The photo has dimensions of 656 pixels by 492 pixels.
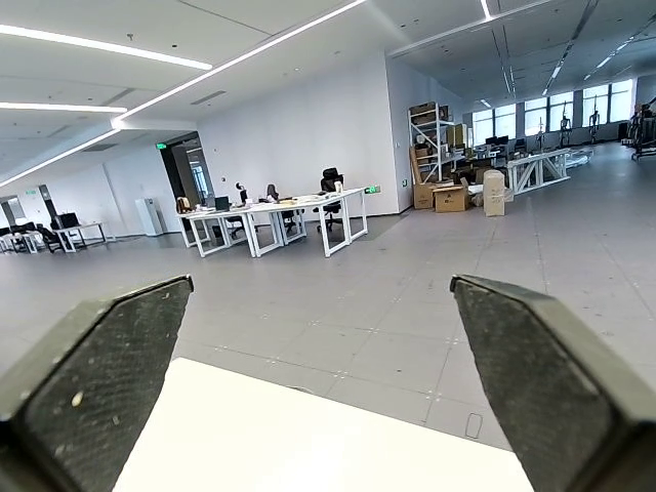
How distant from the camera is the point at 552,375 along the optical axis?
6.5cm

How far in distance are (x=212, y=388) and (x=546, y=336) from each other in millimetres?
599

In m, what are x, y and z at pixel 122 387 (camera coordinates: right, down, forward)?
(-0.048, 0.029, 0.074)

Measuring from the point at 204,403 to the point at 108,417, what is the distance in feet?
1.734

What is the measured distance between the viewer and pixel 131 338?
0.076 metres

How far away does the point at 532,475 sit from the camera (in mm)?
73

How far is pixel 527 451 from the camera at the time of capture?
0.244 ft

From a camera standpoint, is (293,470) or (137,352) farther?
(293,470)

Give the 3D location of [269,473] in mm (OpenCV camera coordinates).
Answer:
(-68, 259, 390)

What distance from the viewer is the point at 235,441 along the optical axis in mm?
448

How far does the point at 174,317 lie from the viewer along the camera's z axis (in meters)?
0.097

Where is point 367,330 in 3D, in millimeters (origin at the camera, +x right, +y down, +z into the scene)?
(291, 434, 2077)

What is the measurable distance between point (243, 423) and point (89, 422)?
0.461 metres

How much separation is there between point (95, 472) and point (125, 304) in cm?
3.8

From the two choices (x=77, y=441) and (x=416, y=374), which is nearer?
(x=77, y=441)

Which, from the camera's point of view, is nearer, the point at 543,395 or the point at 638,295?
the point at 543,395

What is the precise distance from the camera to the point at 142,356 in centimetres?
8.0

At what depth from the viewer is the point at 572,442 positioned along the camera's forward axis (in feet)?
0.201

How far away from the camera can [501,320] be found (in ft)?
0.252

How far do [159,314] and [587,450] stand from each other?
101 millimetres

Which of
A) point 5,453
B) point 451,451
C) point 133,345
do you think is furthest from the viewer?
point 451,451

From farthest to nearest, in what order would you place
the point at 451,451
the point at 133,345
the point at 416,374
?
the point at 416,374 > the point at 451,451 > the point at 133,345

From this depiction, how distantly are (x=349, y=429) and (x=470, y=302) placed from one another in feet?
1.307
